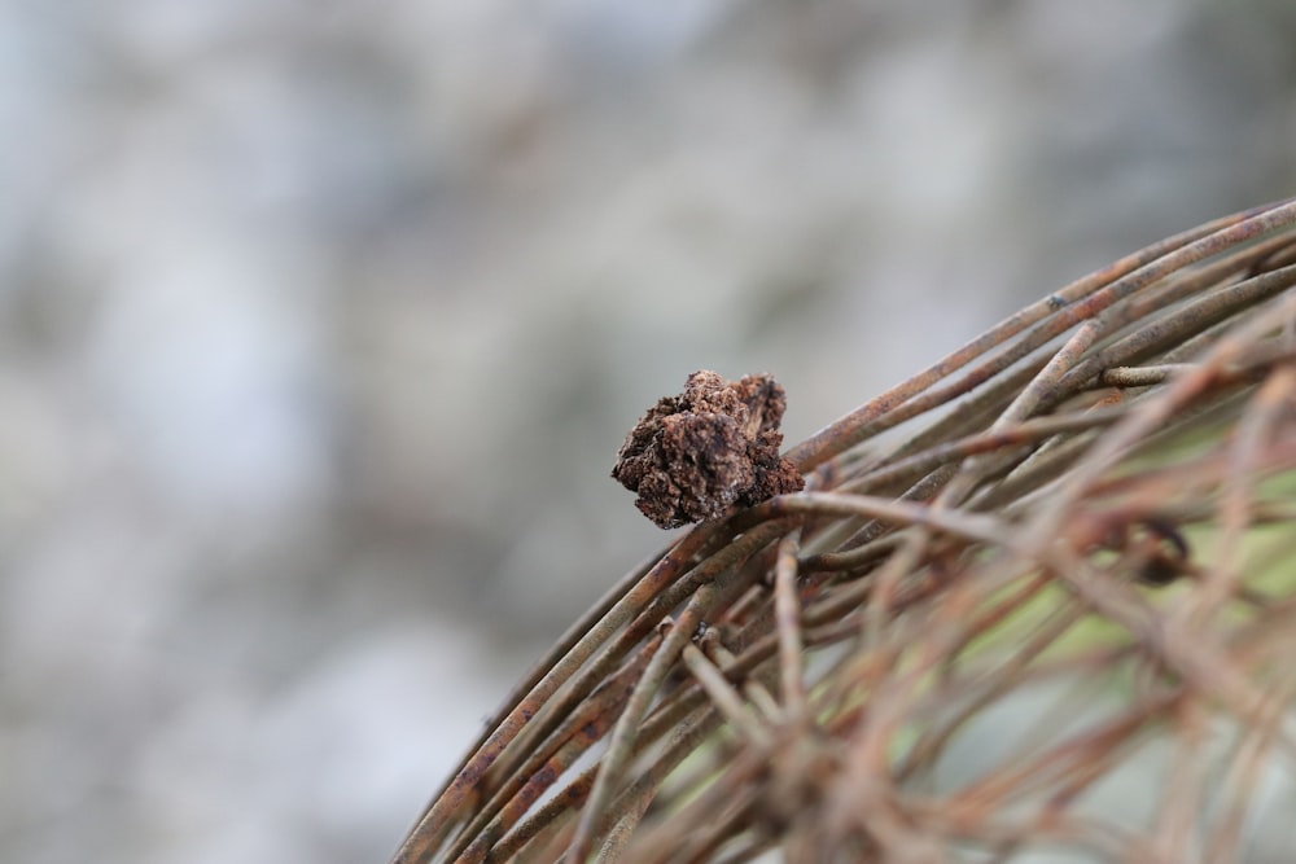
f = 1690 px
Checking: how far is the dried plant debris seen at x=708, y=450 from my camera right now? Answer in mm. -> 112 millimeters
